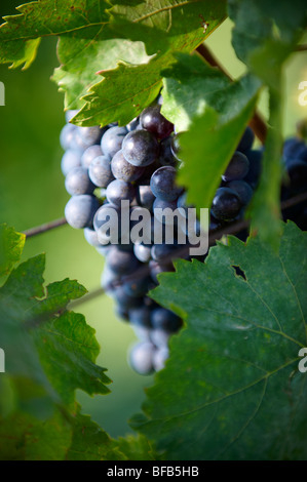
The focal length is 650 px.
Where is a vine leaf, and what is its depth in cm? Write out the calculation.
Pixel: (205, 120)
Edges: (205, 65), (205, 206)
Size in pixels = 206 - 65 = 141 px
True size ≈ 4.7 cm
Distance from the camera = focal length · true size / size in pixels = 650 · 4.7 / 141 = 21.7 cm
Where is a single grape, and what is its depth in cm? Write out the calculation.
Pixel: (108, 222)
Edges: (107, 203), (108, 242)
Size in pixels = √((108 - 107)² + (242 - 203)²) = 39 px
True size ≈ 1.7 cm
Distance from the camera = focal length · true size / size in pixels = 650 · 1.7 / 39 = 28.3 cm
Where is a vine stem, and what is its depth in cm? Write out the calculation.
Pixel: (257, 116)
Edges: (201, 44), (265, 138)
Size in pixels = √((265 - 201)² + (138 - 44)²) = 114 px
True size ≈ 5.1 cm
Distance from the camera = focal length · true size / size in pixels = 650 · 5.1 / 114 = 29.1 cm
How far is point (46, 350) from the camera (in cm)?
26.2
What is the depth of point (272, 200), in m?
0.200
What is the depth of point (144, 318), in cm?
32.0
